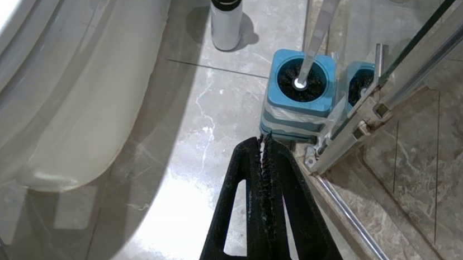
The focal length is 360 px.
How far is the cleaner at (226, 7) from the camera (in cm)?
61.5
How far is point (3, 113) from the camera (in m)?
0.293
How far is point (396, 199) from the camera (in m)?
0.617
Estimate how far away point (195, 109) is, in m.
0.685
